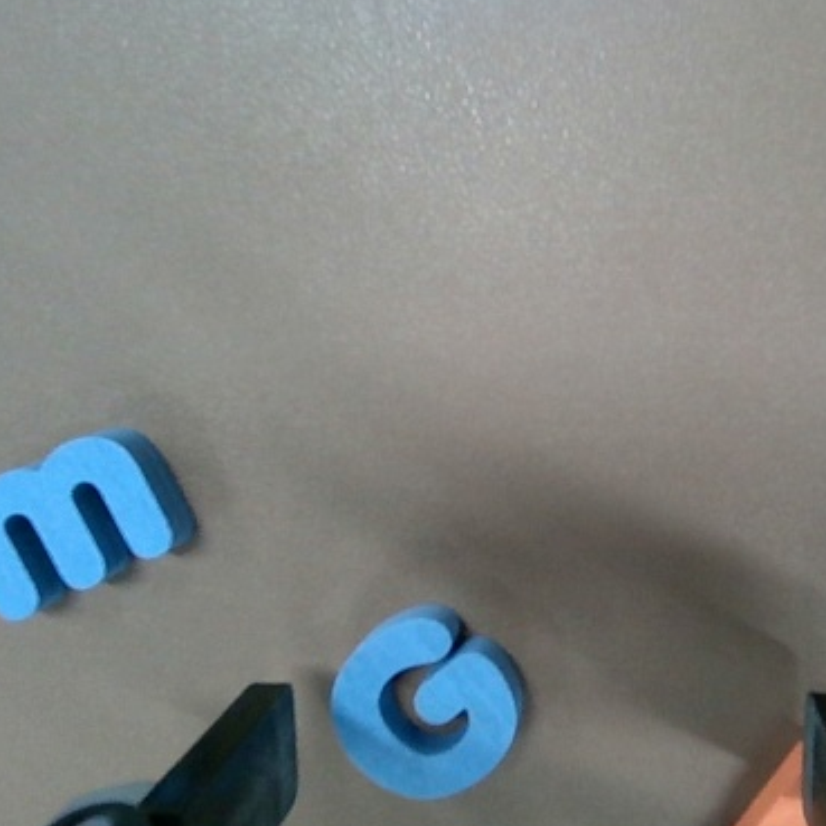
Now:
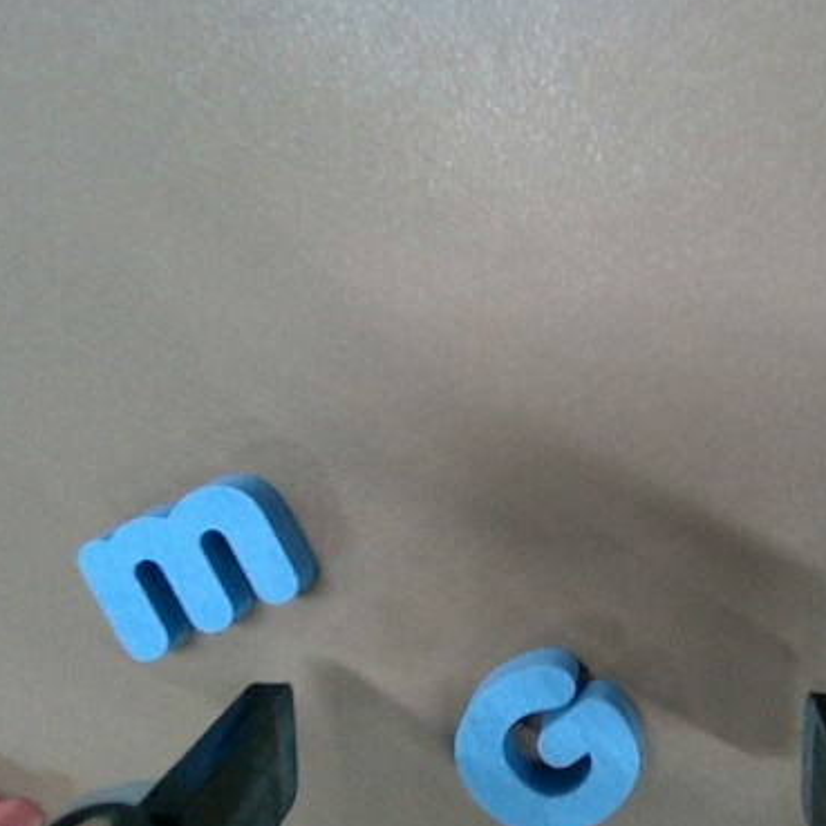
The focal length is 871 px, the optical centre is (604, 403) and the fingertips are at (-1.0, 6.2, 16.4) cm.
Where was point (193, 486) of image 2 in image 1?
[67, 439]
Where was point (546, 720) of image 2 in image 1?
[422, 675]
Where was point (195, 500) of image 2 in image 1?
[68, 451]
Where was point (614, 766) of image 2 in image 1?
[491, 723]
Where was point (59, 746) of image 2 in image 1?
out of view
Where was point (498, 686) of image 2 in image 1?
[375, 640]
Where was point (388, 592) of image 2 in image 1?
[272, 550]
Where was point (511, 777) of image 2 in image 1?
[386, 734]
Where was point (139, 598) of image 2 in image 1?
[9, 555]
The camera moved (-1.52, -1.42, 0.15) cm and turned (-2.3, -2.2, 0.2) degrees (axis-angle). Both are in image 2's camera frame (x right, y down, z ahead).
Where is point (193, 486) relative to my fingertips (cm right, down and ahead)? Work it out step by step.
In image 1: (67, 439)
Lens distortion: small
Without the rotation = (67, 439) rotated by (2.3, 2.2, -0.2) degrees = (113, 405)
Parallax in y = 405 − 486 = -81 px
Pixels from centre = 405 − 403 = 2 px
Depth = (focal length × move down − pixels from centre × move ahead) ÷ parallax = (871 × (-1.42) − 2 × 0.15) ÷ (-81) = (-1236.82 − 0.3) ÷ (-81) = -1237.12 ÷ (-81) = 15.3 cm
Right of the camera = (x − centre x) × depth ÷ focal length = (193 − 604) × 15.3 ÷ 871 = -7.2 cm
Down from the camera = (y − centre y) × depth ÷ focal length = (486 − 403) × 15.3 ÷ 871 = 1.5 cm
From the fingertips = (right, down, depth) − fingertips = (-7.2, 1.5, 15.3) − (-1.0, 6.2, 16.4) = (-6.2, -4.7, -1.1) cm
Is that point where the fingertips would close? no
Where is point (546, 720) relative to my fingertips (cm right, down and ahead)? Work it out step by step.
In image 1: (422, 675)
Lens distortion: small
Without the rotation = (422, 675) rotated by (2.3, 2.2, -0.2) degrees = (459, 636)
Parallax in x = 459 − 546 = -87 px
Pixels from centre = 459 − 604 = -145 px
Depth = (focal length × move right − pixels from centre × move ahead) ÷ parallax = (871 × (-1.52) − (-145) × 0.15) ÷ (-87) = (-1323.92 − (-21.75)) ÷ (-87) = -1302.17 ÷ (-87) = 15.0 cm
Right of the camera = (x − centre x) × depth ÷ focal length = (546 − 604) × 15.0 ÷ 871 = -1.0 cm
Down from the camera = (y − centre y) × depth ÷ focal length = (720 − 403) × 15.0 ÷ 871 = 5.5 cm
From the fingertips = (right, down, depth) − fingertips = (-1.0, 5.5, 15.0) − (-1.0, 6.2, 16.4) = (0.0, -0.7, -1.4) cm
Is that point where the fingertips would close? yes
